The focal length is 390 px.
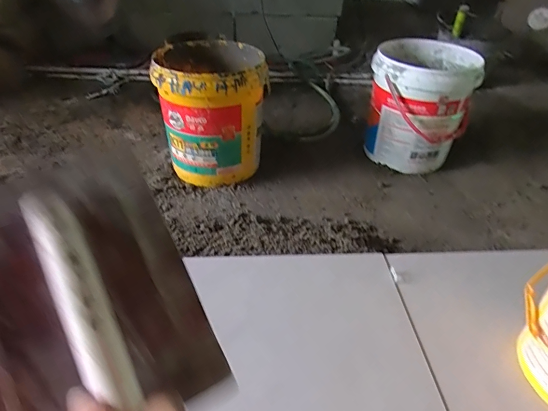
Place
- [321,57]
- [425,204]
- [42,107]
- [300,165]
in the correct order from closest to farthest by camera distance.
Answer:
[425,204] < [300,165] < [42,107] < [321,57]

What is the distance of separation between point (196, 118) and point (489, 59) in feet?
4.612

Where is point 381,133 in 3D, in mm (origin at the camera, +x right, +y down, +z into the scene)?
(343, -229, 1235)

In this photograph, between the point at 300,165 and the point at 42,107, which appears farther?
the point at 42,107

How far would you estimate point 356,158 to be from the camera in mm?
1316

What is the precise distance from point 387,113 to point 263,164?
41.6 cm

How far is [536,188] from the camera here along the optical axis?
47.39 inches

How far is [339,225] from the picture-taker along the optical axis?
40.09 inches

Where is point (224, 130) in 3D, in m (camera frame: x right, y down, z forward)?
(-0.135, -0.202, 1.047)

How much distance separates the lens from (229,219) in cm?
104.7

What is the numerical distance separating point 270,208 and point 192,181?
0.878ft

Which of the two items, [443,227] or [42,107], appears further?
[42,107]

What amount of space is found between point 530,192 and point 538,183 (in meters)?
0.066

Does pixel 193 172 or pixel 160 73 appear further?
pixel 193 172

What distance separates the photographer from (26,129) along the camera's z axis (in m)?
1.248

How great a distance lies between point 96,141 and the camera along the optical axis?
134.1 centimetres

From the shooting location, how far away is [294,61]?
6.586ft

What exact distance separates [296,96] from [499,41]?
89.3cm

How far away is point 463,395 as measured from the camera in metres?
0.582

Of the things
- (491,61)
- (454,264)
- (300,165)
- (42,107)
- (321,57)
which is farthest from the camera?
(321,57)

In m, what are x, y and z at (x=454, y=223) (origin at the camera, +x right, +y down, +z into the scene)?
(0.500, 0.049, 1.072)

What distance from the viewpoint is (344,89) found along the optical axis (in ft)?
5.884

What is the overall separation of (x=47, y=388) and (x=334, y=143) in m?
1.251
